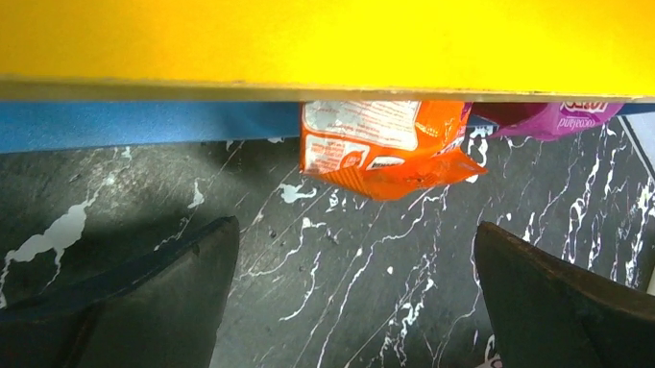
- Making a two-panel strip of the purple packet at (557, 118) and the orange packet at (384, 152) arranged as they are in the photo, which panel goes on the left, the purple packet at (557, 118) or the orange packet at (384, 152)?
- the orange packet
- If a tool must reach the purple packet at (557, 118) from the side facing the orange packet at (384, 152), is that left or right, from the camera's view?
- left
